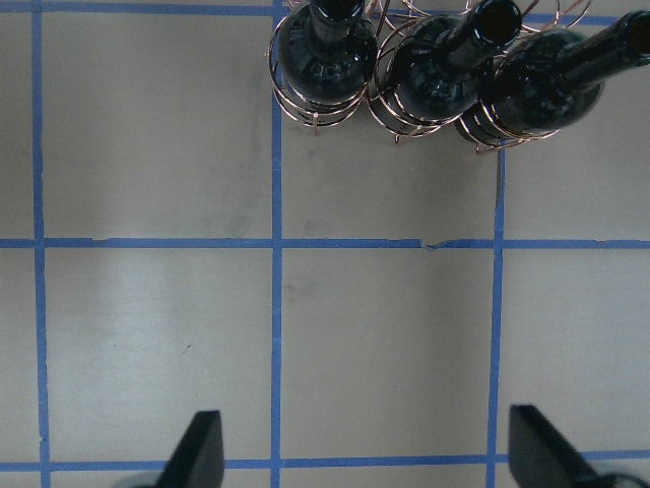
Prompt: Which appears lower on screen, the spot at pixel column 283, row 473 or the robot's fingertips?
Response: the spot at pixel column 283, row 473

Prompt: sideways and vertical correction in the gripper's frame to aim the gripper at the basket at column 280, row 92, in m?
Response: left by 0.054 metres, up by 0.169 metres

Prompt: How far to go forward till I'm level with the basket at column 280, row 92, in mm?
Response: roughly 276 millimetres

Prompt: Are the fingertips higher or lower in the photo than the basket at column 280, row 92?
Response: lower

